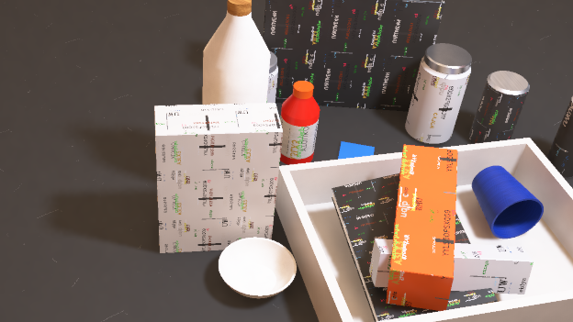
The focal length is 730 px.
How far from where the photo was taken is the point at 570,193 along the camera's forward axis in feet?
3.434

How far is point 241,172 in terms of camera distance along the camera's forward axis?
91.6cm

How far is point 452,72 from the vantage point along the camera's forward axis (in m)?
1.138

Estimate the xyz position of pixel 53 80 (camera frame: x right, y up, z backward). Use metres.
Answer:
(-0.413, 0.144, -1.281)

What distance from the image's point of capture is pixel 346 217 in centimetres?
99.5

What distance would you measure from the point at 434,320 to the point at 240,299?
249 millimetres

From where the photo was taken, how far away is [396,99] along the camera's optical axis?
1.282 meters

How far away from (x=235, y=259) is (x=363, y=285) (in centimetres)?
17.2

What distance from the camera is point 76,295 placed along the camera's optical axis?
0.917 m

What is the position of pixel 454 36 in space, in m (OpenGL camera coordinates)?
(0.341, 0.255, -1.522)

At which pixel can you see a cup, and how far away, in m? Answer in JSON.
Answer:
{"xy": [501, 194], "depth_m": 1.036}

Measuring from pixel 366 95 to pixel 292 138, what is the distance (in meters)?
0.216

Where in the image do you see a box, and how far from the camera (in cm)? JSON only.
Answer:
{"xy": [350, 38], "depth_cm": 120.5}

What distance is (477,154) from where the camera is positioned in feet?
3.656

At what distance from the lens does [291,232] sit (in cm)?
100.6

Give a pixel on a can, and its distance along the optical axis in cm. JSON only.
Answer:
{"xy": [499, 107], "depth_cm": 117.0}

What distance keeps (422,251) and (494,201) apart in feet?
0.686
